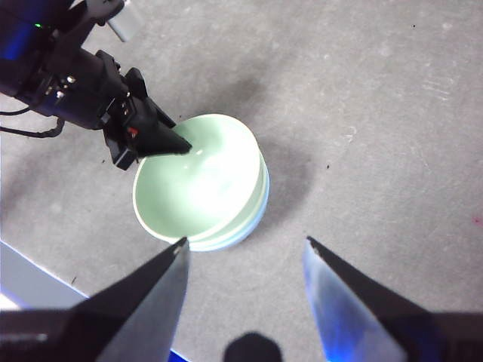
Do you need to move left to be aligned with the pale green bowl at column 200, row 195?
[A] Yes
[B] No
[A]
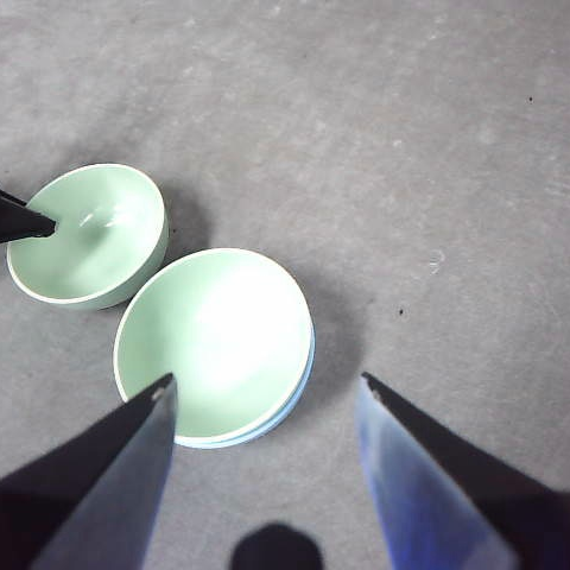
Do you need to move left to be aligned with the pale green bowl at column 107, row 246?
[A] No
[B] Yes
[B]
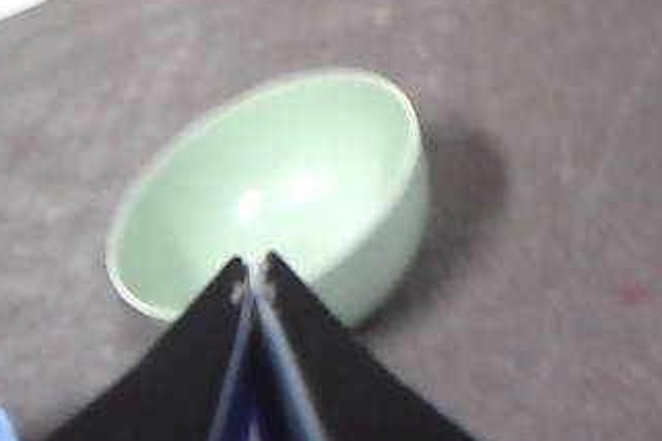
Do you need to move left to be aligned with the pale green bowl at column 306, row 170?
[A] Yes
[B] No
[B]
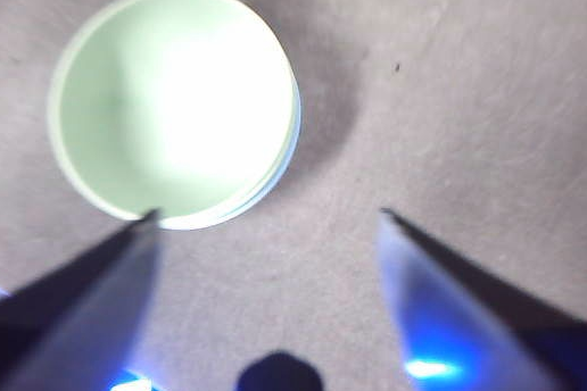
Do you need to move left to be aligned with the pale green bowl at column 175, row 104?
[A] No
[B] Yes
[B]
